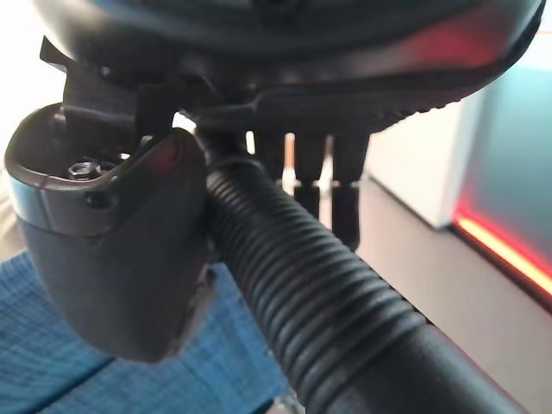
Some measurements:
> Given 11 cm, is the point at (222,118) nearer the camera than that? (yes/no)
Yes
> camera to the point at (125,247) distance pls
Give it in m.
Around 0.062 m
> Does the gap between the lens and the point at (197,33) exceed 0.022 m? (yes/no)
Yes
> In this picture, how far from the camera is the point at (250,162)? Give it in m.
Around 0.088 m
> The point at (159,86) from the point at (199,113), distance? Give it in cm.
Around 1.3 cm
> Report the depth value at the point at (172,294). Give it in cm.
Around 7.6 cm
